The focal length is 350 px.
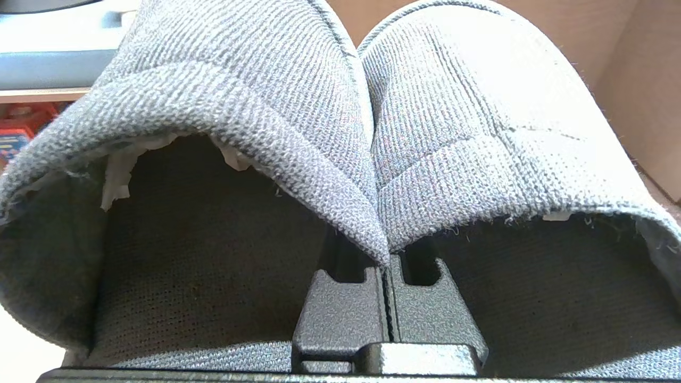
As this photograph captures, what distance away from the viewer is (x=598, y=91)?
122.9 cm

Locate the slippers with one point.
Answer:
[255,80]

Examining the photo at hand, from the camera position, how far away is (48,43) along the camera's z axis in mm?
695

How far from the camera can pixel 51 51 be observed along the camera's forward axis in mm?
695
